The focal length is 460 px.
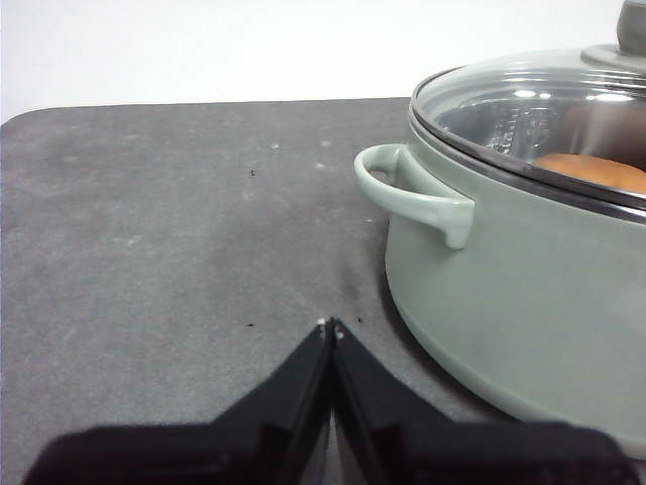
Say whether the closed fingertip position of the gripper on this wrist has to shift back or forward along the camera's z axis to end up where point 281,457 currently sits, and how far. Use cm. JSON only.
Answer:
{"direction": "back", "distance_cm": 6.5}

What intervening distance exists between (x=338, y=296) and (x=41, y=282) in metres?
0.218

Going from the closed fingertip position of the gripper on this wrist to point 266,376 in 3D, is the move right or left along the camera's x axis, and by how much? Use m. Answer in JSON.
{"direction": "left", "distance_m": 0.037}

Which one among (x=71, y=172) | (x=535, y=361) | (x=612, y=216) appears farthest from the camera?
(x=71, y=172)

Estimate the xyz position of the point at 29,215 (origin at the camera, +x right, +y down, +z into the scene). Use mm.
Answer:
(-277, -25, 425)

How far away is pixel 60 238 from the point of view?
0.390 metres

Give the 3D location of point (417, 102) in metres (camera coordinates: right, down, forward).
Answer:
(0.049, -0.080, 0.260)

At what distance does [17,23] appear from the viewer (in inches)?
25.31

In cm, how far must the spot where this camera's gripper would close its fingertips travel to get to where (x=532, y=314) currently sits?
10.1

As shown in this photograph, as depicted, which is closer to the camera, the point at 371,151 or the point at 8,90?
the point at 371,151

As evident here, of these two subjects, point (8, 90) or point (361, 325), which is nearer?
point (361, 325)

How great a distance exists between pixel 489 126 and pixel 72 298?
31.6cm

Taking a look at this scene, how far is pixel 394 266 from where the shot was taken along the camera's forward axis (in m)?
0.279

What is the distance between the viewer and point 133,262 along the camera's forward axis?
36.0 centimetres

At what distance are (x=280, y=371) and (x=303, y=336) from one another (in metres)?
0.195

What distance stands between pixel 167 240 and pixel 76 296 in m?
0.084

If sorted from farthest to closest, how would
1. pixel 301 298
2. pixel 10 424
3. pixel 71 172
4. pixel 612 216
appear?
pixel 71 172
pixel 301 298
pixel 10 424
pixel 612 216

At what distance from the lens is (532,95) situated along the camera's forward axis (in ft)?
1.086

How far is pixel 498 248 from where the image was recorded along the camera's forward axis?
0.192 metres

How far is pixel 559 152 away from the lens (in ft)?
1.094

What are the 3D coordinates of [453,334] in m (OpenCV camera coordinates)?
(0.061, 0.046, 0.228)

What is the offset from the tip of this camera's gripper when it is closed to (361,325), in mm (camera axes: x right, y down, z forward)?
(21, 27, 167)

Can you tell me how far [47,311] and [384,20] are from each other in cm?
62.0

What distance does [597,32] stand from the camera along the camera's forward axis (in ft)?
2.484

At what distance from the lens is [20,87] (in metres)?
0.685

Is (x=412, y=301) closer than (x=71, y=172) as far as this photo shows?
Yes

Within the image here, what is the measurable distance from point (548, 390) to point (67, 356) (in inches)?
10.44
